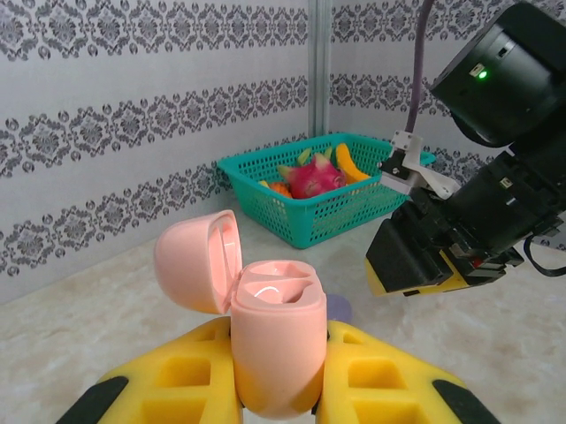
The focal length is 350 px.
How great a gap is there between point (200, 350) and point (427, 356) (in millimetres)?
366

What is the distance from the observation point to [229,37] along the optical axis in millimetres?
626

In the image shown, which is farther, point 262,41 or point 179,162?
point 262,41

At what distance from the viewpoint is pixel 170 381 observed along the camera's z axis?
0.227 ft

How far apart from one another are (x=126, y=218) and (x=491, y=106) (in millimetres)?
530

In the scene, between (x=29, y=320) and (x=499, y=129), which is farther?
(x=29, y=320)

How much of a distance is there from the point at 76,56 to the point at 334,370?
0.54m

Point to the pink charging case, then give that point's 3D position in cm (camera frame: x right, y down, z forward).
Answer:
[274,340], at (0.0, 2.3, 6.5)

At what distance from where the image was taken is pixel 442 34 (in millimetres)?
620

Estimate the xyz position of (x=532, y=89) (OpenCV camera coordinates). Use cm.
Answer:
(15.2, -7.5, 20.5)

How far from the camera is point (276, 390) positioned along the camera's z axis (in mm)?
67

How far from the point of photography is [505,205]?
0.23m

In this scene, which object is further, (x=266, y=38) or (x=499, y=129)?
(x=266, y=38)

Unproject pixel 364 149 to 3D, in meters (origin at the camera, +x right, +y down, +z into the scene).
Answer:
(0.195, -0.145, 0.773)

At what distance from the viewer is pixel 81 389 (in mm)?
351

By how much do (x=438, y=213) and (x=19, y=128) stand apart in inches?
19.38

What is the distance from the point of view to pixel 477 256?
0.807 ft

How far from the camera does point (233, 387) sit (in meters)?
0.07
